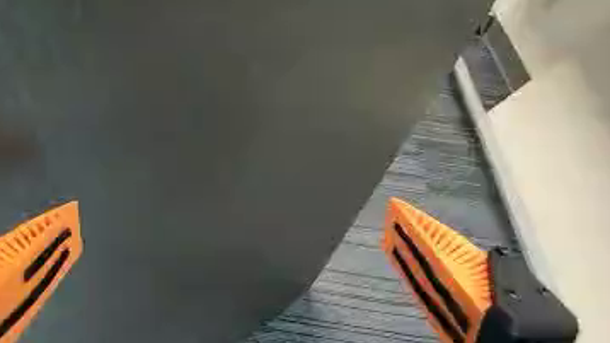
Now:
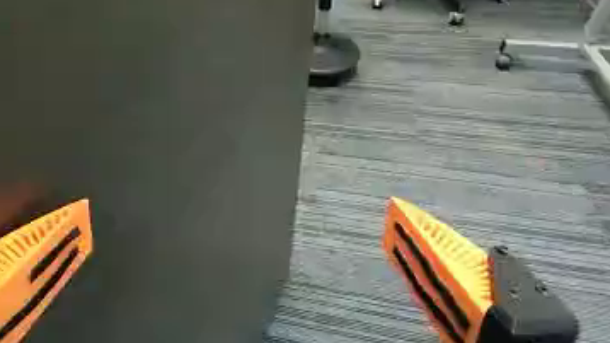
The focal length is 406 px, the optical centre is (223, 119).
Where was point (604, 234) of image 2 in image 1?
[414, 149]
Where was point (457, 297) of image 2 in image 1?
on the gripper
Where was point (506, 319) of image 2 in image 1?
on the gripper
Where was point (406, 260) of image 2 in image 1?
on the gripper
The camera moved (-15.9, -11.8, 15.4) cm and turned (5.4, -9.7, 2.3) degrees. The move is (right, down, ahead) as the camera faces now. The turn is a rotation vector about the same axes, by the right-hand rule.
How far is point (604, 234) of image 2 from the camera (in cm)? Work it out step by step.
In image 1: (414, 149)
Lens distortion: too large to triangulate
Estimated depth ≈ 108.0 cm
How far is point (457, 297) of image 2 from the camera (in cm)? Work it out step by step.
In image 1: it moves with the camera, so can't triangulate
Estimated depth ≈ 12.6 cm
